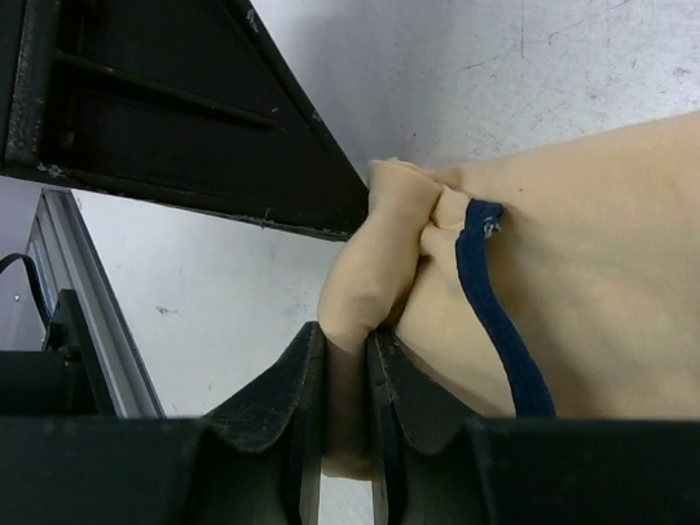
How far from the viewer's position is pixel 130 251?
348 mm

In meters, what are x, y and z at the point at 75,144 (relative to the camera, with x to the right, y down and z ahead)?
(-0.059, -0.026, 0.109)

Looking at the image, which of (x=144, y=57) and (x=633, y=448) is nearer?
(x=633, y=448)

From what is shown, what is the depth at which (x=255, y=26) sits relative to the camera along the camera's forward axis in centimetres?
11.7

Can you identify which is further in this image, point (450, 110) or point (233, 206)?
point (450, 110)

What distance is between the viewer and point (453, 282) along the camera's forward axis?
0.404 ft

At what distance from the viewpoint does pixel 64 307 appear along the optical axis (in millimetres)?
409

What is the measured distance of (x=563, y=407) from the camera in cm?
10.9

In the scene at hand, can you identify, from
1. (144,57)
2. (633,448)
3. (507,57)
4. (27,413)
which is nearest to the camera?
(633,448)

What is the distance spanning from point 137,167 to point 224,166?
0.064 ft

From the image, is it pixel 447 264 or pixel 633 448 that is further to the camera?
pixel 447 264

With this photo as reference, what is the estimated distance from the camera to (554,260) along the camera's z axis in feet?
0.38

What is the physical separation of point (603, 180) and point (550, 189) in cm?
1.2

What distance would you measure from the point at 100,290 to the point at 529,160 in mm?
359

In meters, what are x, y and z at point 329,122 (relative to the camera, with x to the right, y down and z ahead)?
(-0.008, -0.054, 0.196)

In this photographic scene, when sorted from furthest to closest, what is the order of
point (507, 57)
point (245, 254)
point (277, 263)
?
point (245, 254), point (277, 263), point (507, 57)

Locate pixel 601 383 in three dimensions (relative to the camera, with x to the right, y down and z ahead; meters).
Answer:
(0.052, 0.025, 0.104)

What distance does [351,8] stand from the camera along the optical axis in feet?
0.64

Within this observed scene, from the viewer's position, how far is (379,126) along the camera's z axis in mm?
175

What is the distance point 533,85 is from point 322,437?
0.10 metres

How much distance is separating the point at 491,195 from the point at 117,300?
309 millimetres

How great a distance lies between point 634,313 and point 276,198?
0.277 feet

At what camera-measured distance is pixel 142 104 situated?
0.12 meters
